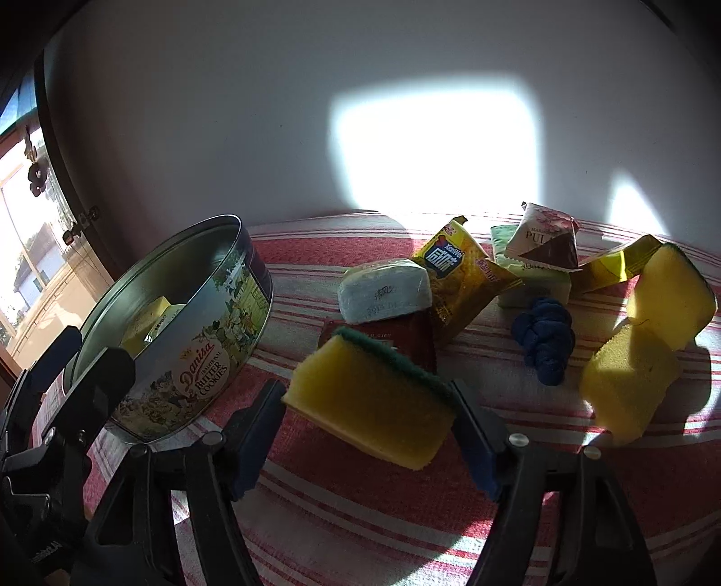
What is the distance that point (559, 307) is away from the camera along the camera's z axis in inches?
4.89

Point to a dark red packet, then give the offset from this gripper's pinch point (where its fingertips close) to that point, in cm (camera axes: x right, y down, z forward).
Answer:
(415,334), offset (2.4, -2.4, 0.4)

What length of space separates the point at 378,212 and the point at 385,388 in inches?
10.71

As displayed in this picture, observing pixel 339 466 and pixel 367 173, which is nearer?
pixel 339 466

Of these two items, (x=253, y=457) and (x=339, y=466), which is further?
(x=339, y=466)

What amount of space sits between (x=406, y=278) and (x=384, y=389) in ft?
0.207

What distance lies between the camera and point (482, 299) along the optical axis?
14.2 centimetres

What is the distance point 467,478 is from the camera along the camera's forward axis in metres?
0.104

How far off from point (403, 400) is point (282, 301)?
0.575ft

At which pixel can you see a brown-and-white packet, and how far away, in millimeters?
(548, 239), 138 millimeters

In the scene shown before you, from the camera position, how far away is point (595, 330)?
0.134m

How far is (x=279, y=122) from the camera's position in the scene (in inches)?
11.28

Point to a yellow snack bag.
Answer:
[464, 280]

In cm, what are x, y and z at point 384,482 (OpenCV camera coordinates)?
(1.0, 8.2, 11.4)

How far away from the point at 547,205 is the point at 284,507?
0.361 meters

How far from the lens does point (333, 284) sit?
0.237 meters

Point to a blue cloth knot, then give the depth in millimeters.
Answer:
(545,338), 117 millimeters

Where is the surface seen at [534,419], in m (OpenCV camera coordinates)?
(0.086, 0.056, 0.113)

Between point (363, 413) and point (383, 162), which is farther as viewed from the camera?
point (383, 162)

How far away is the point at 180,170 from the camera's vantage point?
1.278 feet

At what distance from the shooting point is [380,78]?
215mm

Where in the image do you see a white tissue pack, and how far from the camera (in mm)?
[383, 291], 138 mm
